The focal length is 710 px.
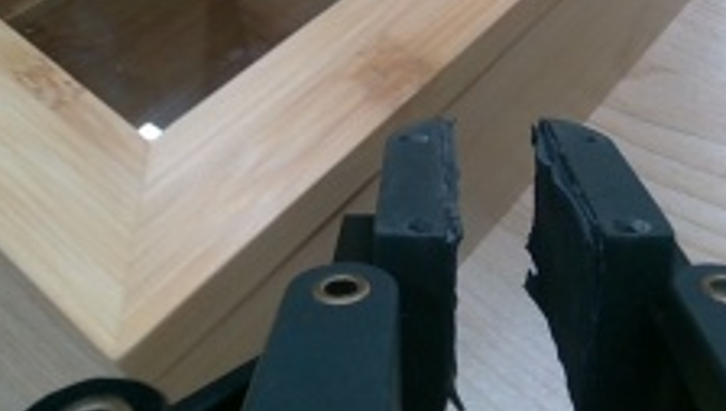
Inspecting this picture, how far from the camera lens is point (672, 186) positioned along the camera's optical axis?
0.199 metres

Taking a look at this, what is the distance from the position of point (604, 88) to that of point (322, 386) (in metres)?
0.175

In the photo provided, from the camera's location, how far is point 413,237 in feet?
0.241

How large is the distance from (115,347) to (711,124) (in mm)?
194

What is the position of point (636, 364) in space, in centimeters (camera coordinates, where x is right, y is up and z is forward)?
(3.0, -1.7, 7.5)

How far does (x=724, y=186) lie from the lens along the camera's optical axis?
197 mm

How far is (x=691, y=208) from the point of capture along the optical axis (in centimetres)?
19.4

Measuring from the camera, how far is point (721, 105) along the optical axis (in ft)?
0.700

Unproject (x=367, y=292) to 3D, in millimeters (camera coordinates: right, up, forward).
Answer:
(1, -8, 71)

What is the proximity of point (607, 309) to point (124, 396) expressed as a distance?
0.047 m

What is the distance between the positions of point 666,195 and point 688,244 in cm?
1.6

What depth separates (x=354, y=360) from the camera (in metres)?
0.062

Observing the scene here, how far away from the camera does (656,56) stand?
0.226 metres

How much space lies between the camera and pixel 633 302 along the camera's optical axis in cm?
7.3

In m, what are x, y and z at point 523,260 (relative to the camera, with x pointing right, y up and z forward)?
(0.044, -0.015, 0.189)

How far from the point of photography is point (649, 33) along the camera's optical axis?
217mm
